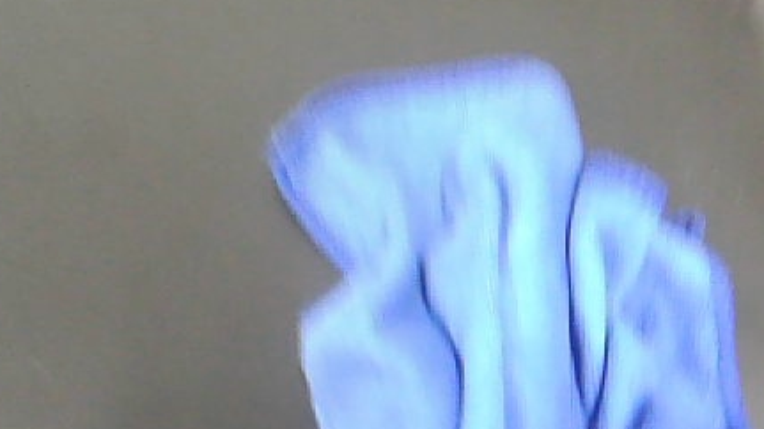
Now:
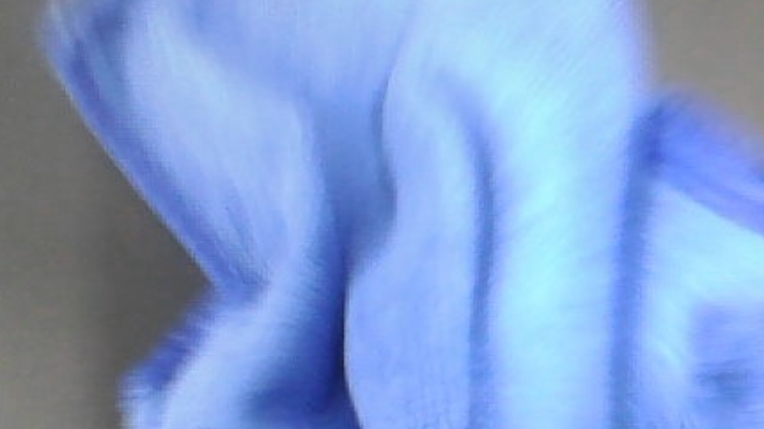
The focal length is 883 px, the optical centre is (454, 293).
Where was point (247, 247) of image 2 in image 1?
[360, 250]
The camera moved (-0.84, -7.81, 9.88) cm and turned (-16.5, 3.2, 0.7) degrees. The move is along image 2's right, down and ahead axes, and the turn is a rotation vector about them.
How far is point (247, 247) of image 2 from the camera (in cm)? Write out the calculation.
In image 1: (360, 250)
Lens distortion: small
Corrected for the turn = (360, 250) rotated by (16.5, -3.2, -0.7) degrees = (300, -16)
Parallax in y = -16 - 247 = -263 px
Pixels from centre = -16 - 293 = -309 px
Depth = (focal length · move down - pixels from centre · move ahead) / parallax = (883 · (-7.81) - (-309) · 9.88) / (-263) = (-6896.23 - (-3052.92)) / (-263) = -3843.31 / (-263) = 14.6 cm
